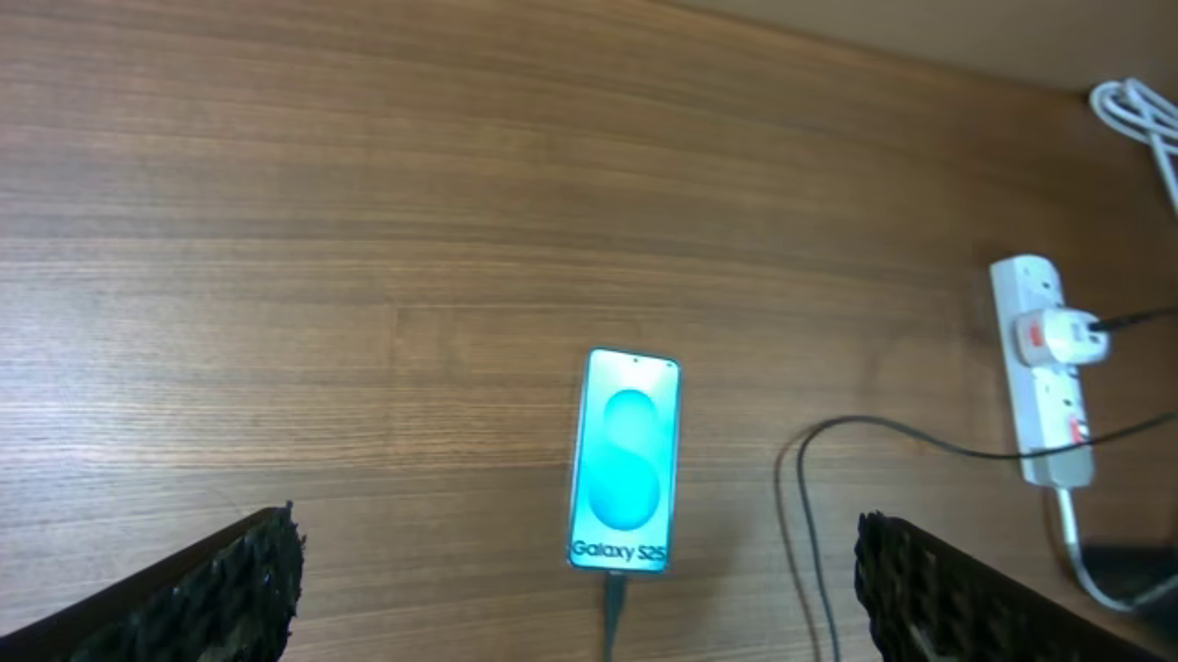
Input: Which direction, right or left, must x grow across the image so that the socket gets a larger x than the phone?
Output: Right
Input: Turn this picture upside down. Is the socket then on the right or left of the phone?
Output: Left
